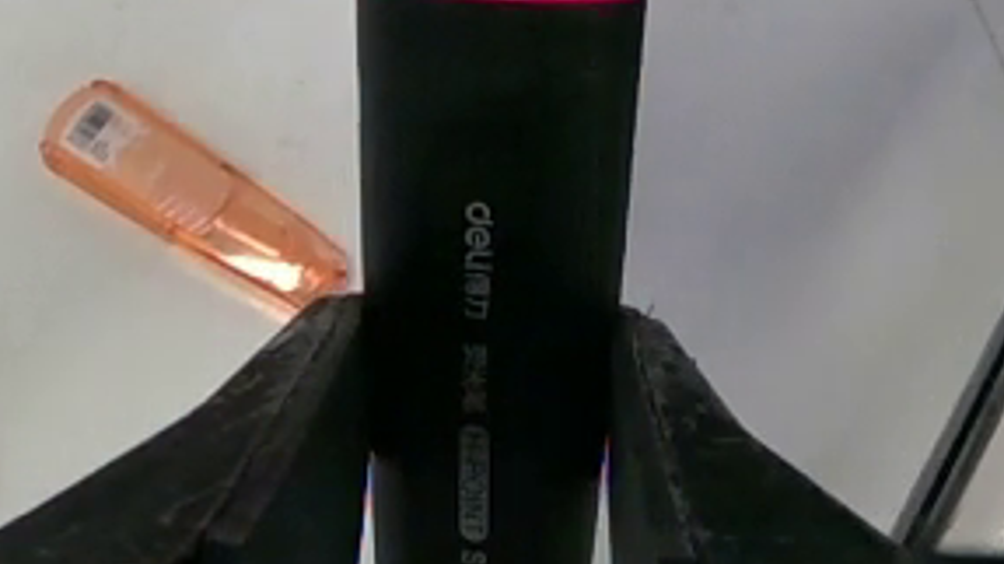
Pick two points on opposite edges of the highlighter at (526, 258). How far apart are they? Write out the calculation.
Actual size ≈ 2.5 cm
Endpoints: (366, 245), (621, 267)
Apparent size = √((621 − 366)² + (267 − 245)²) = 256 px
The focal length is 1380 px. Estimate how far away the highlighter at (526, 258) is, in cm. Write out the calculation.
Distance from the camera = focal length × actual size ÷ apparent size = 1380 × 2.5 ÷ 256 = 13.5 cm
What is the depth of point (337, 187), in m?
0.370
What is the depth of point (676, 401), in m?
0.114
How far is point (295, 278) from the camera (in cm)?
35.2
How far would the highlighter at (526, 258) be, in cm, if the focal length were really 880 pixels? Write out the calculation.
Distance from the camera = focal length × actual size ÷ apparent size = 880 × 2.5 ÷ 256 = 8.6 cm
